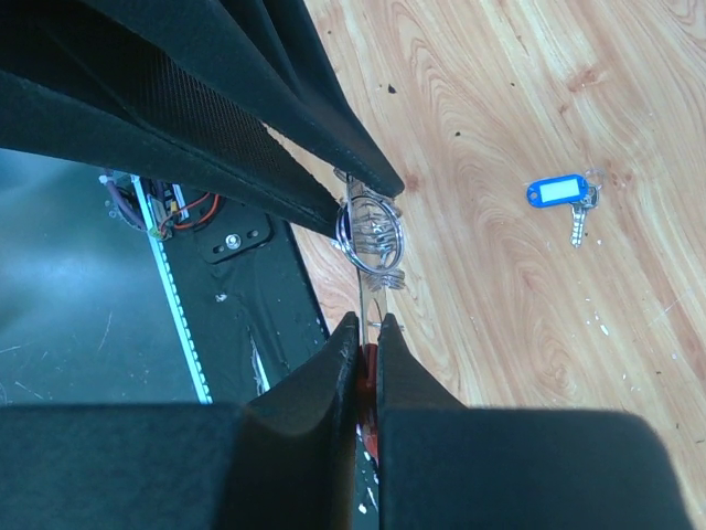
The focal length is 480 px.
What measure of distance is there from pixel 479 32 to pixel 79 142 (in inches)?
15.69

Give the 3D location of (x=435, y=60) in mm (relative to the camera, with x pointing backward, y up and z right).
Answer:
(-418, 183, 74)

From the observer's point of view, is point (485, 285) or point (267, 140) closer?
point (267, 140)

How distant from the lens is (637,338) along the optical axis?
353 millimetres

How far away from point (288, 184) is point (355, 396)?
6.2 cm

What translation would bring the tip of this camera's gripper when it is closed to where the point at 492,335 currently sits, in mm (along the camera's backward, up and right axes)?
(-231, -39, 108)

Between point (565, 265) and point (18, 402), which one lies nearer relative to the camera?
point (565, 265)

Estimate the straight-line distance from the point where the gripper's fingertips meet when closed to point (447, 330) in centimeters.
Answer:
25.4

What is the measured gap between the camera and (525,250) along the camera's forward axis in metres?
0.381

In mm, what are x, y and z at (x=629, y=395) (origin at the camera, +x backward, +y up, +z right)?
(-350, -101, 214)

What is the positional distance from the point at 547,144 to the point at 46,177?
487 millimetres

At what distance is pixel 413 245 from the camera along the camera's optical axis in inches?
15.93

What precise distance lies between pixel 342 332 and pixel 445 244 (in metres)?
0.289

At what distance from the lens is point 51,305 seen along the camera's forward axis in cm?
48.4

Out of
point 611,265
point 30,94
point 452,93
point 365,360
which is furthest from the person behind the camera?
point 452,93

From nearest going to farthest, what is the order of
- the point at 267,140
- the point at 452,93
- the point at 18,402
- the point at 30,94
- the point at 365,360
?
1. the point at 30,94
2. the point at 365,360
3. the point at 267,140
4. the point at 452,93
5. the point at 18,402

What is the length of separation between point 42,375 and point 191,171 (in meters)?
0.468

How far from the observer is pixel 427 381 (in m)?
0.089

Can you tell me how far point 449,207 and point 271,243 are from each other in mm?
162

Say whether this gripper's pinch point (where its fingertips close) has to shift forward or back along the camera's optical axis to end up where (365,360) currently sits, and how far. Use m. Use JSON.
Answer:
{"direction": "back", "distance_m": 0.042}

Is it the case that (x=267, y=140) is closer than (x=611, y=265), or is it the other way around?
(x=267, y=140)

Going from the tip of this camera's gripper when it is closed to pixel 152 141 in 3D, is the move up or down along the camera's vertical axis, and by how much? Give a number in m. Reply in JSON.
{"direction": "up", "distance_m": 0.044}

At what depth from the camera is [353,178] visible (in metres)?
0.129

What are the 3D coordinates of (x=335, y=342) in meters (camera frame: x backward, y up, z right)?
(-0.115, -0.019, -0.004)

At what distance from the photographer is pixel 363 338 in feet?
0.398

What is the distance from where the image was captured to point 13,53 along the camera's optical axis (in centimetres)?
8.5

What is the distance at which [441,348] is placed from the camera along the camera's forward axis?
0.389 m
